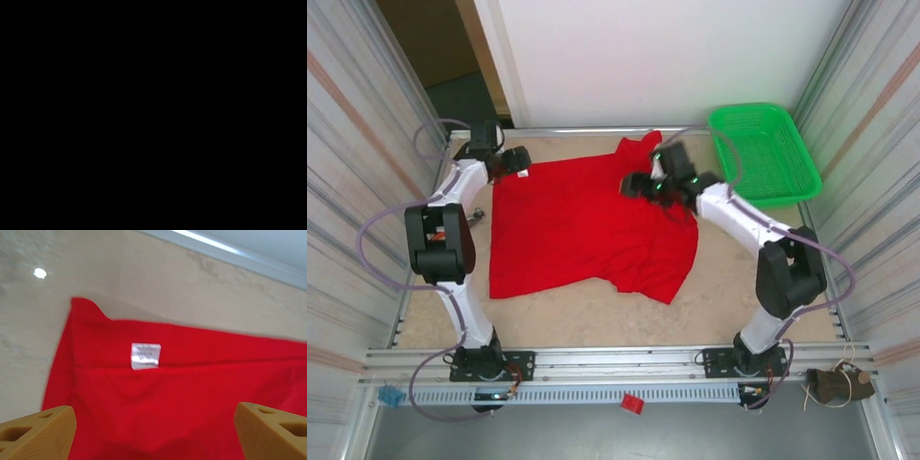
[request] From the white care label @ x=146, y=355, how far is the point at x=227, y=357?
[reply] 0.10 metres
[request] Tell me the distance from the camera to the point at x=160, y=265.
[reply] 0.25 metres
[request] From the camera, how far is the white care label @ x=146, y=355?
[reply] 0.21 metres
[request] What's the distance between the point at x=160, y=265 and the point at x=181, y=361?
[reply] 0.13 metres
